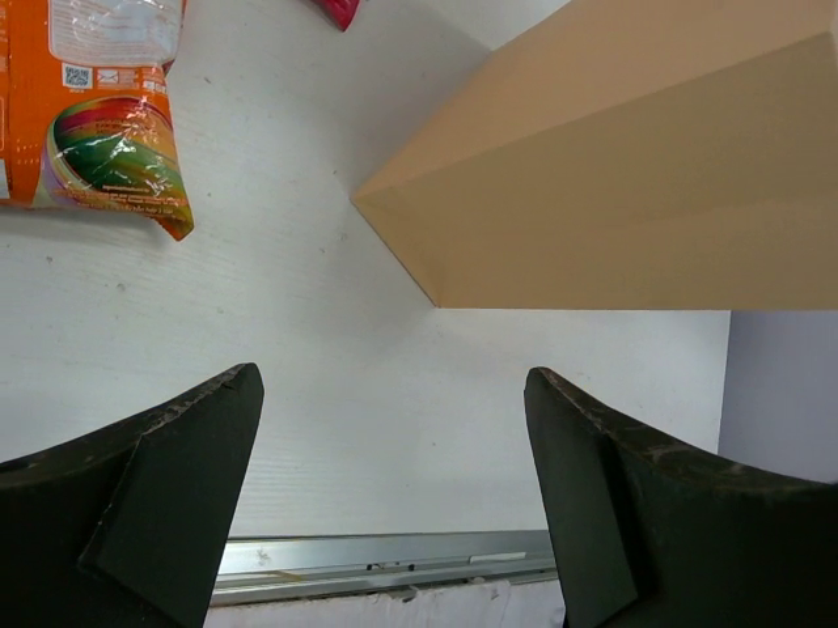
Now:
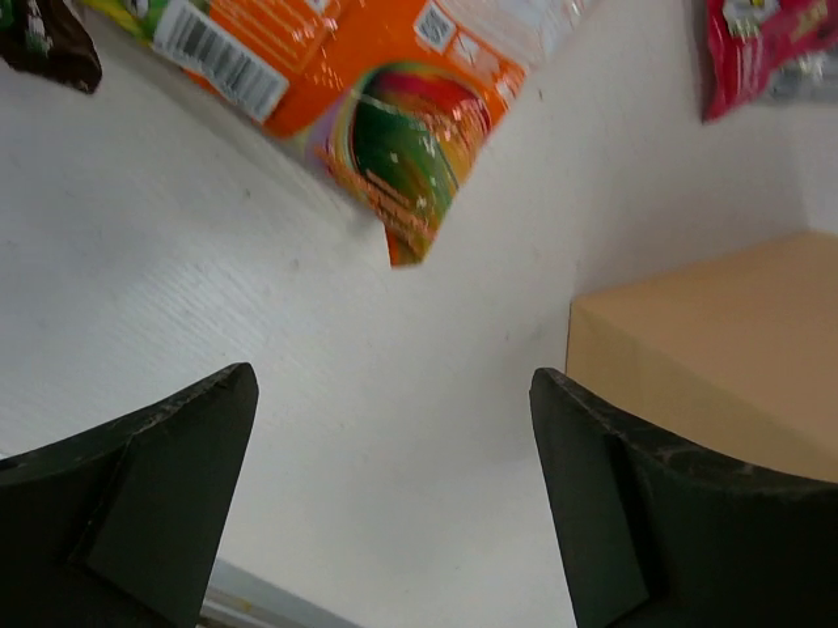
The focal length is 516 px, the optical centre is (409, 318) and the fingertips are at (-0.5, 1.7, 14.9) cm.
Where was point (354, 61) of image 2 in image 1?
[36, 124]
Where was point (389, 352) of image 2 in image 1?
[240, 309]
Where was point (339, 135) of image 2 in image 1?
[63, 173]
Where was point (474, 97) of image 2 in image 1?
[135, 100]
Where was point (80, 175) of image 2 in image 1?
out of view
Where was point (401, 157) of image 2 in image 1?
[115, 163]
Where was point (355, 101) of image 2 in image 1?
[54, 146]
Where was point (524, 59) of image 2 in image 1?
[151, 60]
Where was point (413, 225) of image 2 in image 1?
[163, 202]
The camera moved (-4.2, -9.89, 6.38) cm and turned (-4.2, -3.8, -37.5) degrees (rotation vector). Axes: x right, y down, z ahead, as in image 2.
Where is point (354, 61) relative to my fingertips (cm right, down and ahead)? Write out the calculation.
Same point in image 1: (36, 124)
Lens distortion: small
With the camera's turn undone = (36, 124) rotated by (4.2, 3.8, 37.5) degrees = (274, -92)
Parallax in y = -92 - 61 = -153 px
Pixels from centre = -92 - 318 = -410 px
Depth = (focal length * move down - pixels from centre * move ahead) / parallax = (516 * (-9.89) - (-410) * 6.38) / (-153) = (-5103.24 - (-2615.8)) / (-153) = -2487.44 / (-153) = 16.3 cm
Right of the camera = (x - centre x) * depth / focal length = (354 - 409) * 16.3 / 516 = -1.7 cm
Down from the camera = (y - centre y) * depth / focal length = (61 - 318) * 16.3 / 516 = -8.1 cm
Offset = (right, down, depth) - fingertips = (-1.7, -8.1, 16.3) - (-0.5, 1.7, 14.9) = (-1.2, -9.8, 1.4) cm
Between the fingers? no
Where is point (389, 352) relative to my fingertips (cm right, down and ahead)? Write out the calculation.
Same point in image 1: (240, 309)
Lens distortion: small
With the camera's turn undone = (240, 309) rotated by (4.2, 3.8, 37.5) degrees = (325, 184)
Parallax in y = 184 - 352 = -168 px
Pixels from centre = 184 - 318 = -134 px
Depth = (focal length * move down - pixels from centre * move ahead) / parallax = (516 * (-9.89) - (-134) * 6.38) / (-168) = (-5103.24 - (-854.92)) / (-168) = -4248.32 / (-168) = 25.3 cm
Right of the camera = (x - centre x) * depth / focal length = (389 - 409) * 25.3 / 516 = -1.0 cm
Down from the camera = (y - centre y) * depth / focal length = (352 - 318) * 25.3 / 516 = 1.7 cm
Offset = (right, down, depth) - fingertips = (-1.0, 1.7, 25.3) - (-0.5, 1.7, 14.9) = (-0.5, 0.0, 10.4) cm
Between the fingers? no
